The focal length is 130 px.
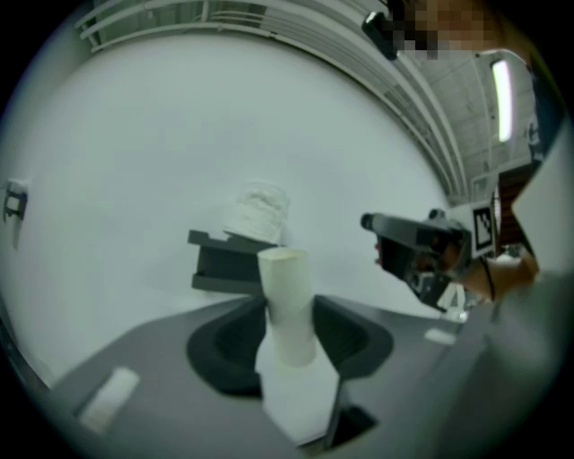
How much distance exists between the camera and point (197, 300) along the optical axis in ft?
0.760

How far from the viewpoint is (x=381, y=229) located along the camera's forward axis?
137 millimetres

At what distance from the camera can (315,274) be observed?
1.100 feet

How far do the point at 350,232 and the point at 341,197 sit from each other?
0.113m

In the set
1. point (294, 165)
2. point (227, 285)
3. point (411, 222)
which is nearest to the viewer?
point (411, 222)

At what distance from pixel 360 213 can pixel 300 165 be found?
25.7cm

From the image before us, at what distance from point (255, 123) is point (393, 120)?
3.913 feet

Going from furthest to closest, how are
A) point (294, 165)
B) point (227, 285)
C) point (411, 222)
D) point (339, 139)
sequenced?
point (339, 139) → point (294, 165) → point (227, 285) → point (411, 222)

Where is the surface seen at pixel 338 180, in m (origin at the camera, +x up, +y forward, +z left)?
(0.156, 0.411, -0.163)

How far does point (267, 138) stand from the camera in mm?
341

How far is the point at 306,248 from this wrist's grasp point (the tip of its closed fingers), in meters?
0.229

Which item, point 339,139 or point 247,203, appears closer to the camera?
point 247,203

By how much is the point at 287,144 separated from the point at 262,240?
313 millimetres

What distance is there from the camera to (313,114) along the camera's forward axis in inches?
16.91

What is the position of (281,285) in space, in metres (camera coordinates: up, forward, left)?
(-0.039, 0.088, 0.005)

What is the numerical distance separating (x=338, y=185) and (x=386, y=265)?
0.975 feet

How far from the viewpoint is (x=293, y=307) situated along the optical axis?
0.293 ft

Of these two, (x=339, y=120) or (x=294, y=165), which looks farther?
(x=339, y=120)

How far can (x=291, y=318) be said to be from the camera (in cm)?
9.0

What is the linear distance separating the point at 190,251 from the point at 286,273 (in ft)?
0.831

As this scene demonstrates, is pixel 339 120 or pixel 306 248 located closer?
pixel 306 248

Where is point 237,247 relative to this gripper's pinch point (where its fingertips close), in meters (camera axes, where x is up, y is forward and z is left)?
(0.025, 0.079, 0.082)

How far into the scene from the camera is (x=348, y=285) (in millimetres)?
370

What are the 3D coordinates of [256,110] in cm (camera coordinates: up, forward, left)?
(37.3, 34.2, 10.2)

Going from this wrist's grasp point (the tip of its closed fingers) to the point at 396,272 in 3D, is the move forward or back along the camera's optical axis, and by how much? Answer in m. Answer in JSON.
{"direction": "forward", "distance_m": 0.064}

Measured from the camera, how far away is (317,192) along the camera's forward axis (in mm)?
374

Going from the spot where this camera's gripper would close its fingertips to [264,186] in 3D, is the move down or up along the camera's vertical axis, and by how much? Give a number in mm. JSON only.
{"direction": "up", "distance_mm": 123}
